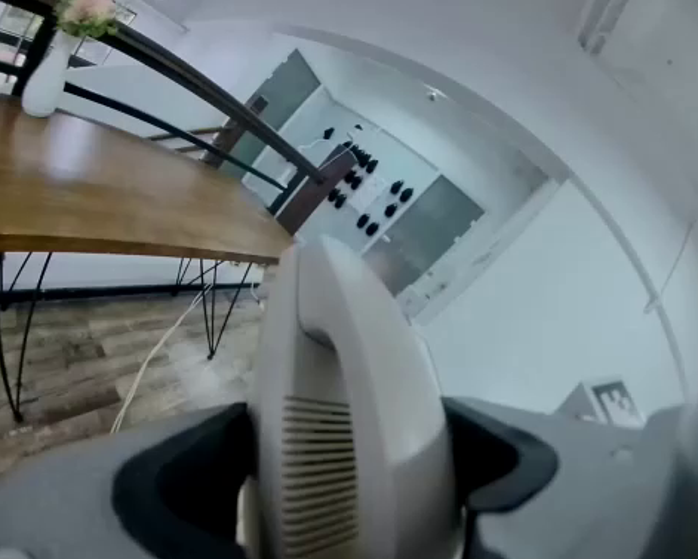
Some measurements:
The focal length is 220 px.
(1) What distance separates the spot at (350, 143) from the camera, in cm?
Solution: 431.4 cm.
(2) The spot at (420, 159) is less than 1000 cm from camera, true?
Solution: Yes.
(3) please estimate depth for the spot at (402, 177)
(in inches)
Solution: 163.0 in.
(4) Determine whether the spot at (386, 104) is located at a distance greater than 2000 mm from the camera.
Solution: Yes.
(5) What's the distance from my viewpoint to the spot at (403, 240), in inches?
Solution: 169.8 in.
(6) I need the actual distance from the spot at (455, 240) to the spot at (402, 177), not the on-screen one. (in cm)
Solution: 158.4 cm.
